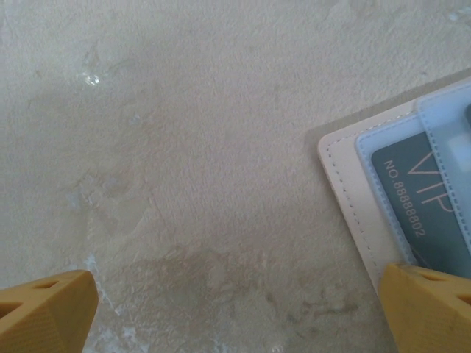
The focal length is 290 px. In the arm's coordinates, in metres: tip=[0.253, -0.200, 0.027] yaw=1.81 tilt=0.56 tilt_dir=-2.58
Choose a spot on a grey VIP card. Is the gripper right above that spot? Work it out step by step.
Grey VIP card: at (421, 202)
Where the gripper would land: (241, 269)
Gap right in the image ≈ 0.060 m
Gap up in the image ≈ 0.026 m
Image right, in the arm's axes = (cos(yaw), sin(yaw)) = (cos(1.81), sin(1.81)) = (-0.237, 0.972)
Image up, in the arm's axes = (-sin(yaw), cos(yaw)) = (-0.972, -0.237)
Move = gap right * image right + gap up * image up = 0.060 * (-0.237, 0.972) + 0.026 * (-0.972, -0.237) = (-0.039, 0.052) m
Target = tip + move = (0.253, -0.200) + (-0.039, 0.052) = (0.214, -0.148) m
Length of the move = sqrt((-0.039)^2 + 0.052^2) = 0.065 m
Lined up (within 0.02 m)? 0.065 >= 0.02, so no
